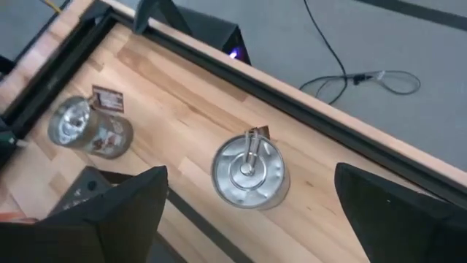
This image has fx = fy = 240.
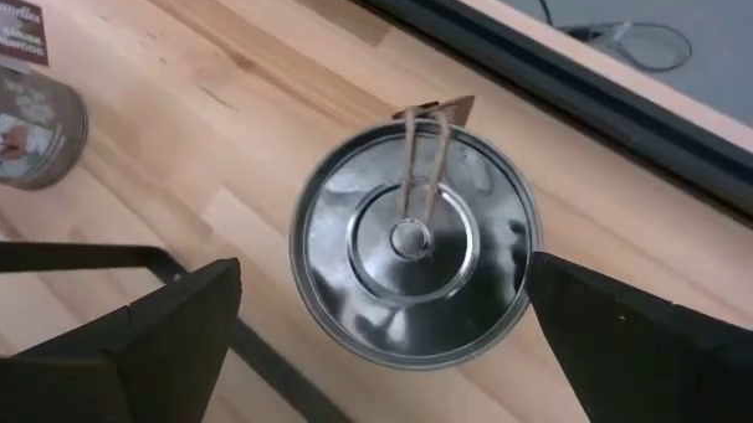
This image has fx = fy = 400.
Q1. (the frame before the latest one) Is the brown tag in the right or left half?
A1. Left.

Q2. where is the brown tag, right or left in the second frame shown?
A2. Left.

